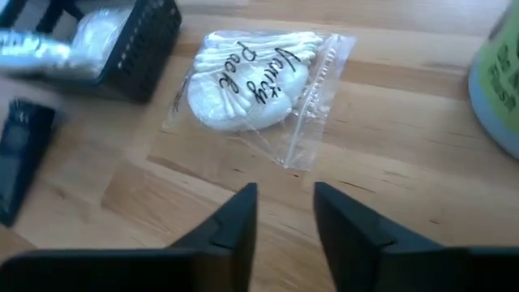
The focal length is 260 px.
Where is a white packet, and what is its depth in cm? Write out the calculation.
Position in the image: (256, 93)
Opposite edges: (193, 63), (331, 106)
Apparent size = sqrt((331 - 193)^2 + (106 - 63)^2) = 145 px
Physical size ≈ 9.2 cm
Depth = focal length * physical size / apparent size = 260 * 9.2 / 145 = 16.5 cm
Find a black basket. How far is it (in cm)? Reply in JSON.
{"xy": [126, 81], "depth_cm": 18.0}
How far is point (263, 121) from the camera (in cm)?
15.3
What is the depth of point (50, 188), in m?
0.211
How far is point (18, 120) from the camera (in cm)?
21.4
